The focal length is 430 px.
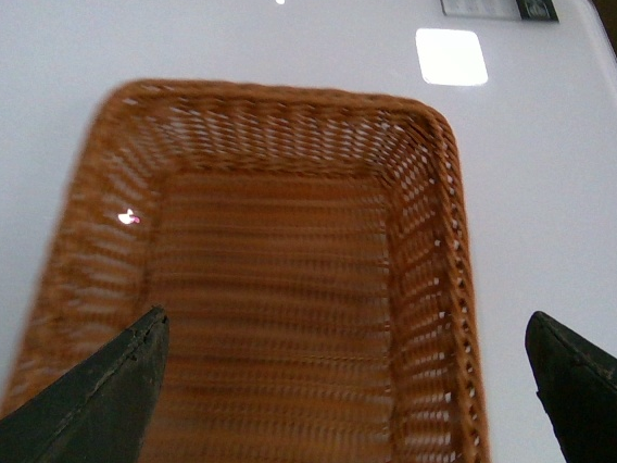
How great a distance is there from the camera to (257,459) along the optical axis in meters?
0.23

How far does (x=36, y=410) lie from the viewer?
6.7cm

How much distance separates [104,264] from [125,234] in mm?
25

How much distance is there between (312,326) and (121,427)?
192 mm

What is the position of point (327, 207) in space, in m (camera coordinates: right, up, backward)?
(0.013, 0.017, -0.304)

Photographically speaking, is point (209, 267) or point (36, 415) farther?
point (209, 267)

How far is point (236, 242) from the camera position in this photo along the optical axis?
285 millimetres

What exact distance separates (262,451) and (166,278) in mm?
115

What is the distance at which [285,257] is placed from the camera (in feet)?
0.94

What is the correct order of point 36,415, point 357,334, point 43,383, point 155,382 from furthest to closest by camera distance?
point 357,334 → point 43,383 → point 155,382 → point 36,415

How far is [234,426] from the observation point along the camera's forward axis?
9.40 inches

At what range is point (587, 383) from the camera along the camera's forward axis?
7.9 cm

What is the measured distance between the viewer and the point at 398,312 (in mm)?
275

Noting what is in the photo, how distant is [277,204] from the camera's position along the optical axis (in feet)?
0.98

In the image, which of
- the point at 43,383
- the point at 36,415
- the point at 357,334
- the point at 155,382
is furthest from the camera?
the point at 357,334

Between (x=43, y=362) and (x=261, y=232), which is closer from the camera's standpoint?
(x=43, y=362)

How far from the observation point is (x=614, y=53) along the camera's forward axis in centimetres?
38.5

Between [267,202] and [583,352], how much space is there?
23.7 centimetres

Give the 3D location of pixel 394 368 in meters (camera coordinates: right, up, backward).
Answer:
(0.052, -0.083, -0.260)

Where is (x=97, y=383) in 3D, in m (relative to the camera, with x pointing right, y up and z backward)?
(-0.036, -0.026, -0.073)

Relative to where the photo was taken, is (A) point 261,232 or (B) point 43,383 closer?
(B) point 43,383

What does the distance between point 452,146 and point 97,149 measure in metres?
0.21

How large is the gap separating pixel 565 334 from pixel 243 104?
0.740 feet
